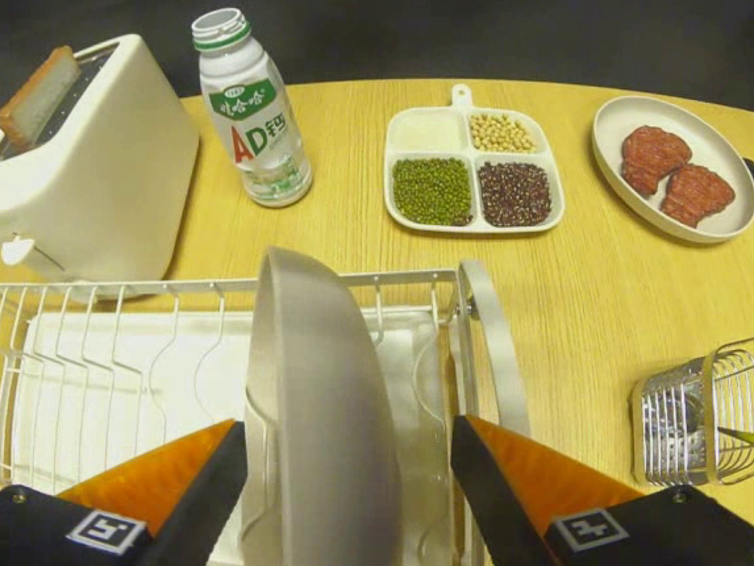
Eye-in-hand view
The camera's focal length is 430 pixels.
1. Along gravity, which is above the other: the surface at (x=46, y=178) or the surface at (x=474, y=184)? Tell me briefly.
Of the surface at (x=46, y=178) and the surface at (x=474, y=184), the surface at (x=46, y=178) is higher.
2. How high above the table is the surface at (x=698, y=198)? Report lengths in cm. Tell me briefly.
Measured up from the table, the surface at (x=698, y=198) is at 2.6 cm.
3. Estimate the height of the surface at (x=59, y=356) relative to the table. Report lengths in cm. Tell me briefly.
Relative to the table, the height of the surface at (x=59, y=356) is 1.7 cm.
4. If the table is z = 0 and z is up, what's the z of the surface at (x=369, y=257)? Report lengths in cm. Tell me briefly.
Relative to the table, the height of the surface at (x=369, y=257) is 0.0 cm.
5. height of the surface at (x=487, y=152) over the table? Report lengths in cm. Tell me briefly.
The surface at (x=487, y=152) is 1.8 cm above the table.
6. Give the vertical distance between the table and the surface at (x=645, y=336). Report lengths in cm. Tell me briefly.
Relative to the table, the height of the surface at (x=645, y=336) is 0.0 cm.
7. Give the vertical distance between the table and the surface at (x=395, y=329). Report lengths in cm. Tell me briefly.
The surface at (x=395, y=329) is 2.0 cm above the table.
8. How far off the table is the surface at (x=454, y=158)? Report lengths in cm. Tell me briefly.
Relative to the table, the height of the surface at (x=454, y=158) is 1.5 cm.
